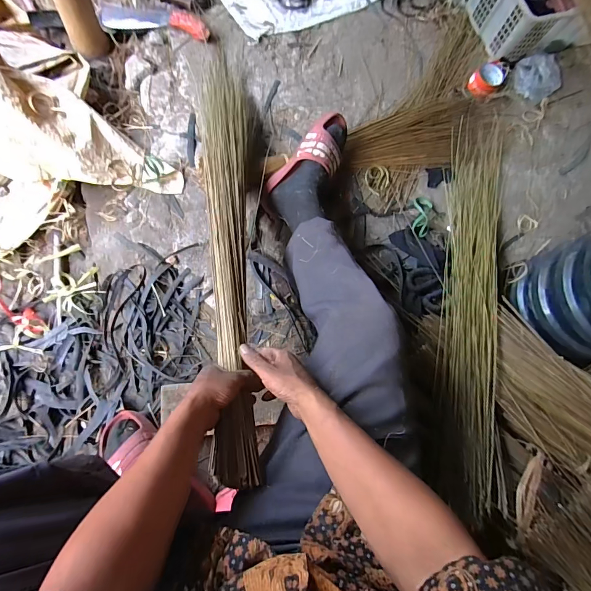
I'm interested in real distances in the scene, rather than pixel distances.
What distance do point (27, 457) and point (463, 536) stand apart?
0.860 meters

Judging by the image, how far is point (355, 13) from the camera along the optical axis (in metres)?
0.985

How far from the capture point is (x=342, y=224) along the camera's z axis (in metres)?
0.857

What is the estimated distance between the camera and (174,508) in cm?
38.7

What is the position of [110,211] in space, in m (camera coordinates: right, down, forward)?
(-0.431, -0.195, 0.813)

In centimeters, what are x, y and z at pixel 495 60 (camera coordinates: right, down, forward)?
(56.8, -66.6, 98.7)

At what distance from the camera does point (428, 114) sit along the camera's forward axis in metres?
0.929

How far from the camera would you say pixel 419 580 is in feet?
1.071

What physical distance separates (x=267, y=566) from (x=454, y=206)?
85.2 cm

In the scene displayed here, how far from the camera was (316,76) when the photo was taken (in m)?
0.931

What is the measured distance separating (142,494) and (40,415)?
0.570 meters

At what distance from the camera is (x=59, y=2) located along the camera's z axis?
2.479ft

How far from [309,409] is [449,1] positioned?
4.028ft

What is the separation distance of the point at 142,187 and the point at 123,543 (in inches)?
27.61

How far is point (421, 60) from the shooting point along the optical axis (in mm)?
982

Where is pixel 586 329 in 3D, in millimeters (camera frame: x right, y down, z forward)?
(569, 66, 681)

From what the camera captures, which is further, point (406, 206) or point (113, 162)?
point (406, 206)

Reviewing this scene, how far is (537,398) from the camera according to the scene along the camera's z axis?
2.257 feet

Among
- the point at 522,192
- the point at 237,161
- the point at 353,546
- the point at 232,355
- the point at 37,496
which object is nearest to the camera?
the point at 37,496

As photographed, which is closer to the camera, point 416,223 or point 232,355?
point 232,355

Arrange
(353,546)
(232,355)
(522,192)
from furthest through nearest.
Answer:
1. (522,192)
2. (232,355)
3. (353,546)

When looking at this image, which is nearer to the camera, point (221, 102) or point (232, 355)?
point (232, 355)

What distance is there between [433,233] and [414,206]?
3.36 inches
